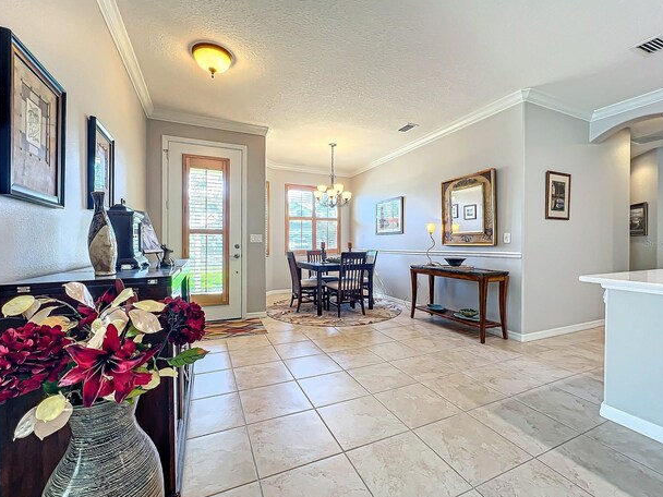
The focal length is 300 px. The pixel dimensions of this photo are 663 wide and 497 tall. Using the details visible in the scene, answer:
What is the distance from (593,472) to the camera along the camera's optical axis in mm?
1445

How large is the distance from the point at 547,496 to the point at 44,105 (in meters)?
2.72

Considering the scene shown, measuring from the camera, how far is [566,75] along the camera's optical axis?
2.90 m

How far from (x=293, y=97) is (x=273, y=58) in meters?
0.76

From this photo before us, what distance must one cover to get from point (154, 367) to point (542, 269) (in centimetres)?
391

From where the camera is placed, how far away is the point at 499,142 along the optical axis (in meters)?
3.56

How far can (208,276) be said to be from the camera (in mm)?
4111

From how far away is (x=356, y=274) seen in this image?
181 inches

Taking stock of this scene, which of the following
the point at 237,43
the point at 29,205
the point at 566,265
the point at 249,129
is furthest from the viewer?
the point at 249,129

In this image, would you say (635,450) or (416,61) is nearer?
(635,450)

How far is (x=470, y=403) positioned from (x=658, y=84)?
3.72 m

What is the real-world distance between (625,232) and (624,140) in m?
1.25

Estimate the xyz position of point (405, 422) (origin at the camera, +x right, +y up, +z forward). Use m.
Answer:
(0.45, -1.06, 1.86)

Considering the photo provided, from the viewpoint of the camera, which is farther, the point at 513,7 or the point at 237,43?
the point at 237,43

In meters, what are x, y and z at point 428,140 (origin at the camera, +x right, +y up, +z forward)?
(1.52, 1.70, 4.67)

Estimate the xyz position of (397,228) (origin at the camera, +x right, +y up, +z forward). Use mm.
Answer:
(1211, 374, 5483)

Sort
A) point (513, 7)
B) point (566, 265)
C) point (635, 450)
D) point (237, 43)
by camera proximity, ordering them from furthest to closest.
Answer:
point (566, 265), point (237, 43), point (513, 7), point (635, 450)

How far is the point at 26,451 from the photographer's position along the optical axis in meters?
1.01

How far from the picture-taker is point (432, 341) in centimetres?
333

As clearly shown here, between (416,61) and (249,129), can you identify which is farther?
(249,129)

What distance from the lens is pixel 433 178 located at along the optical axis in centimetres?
461

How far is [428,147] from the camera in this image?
4722 millimetres

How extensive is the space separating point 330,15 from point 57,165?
1.95 meters
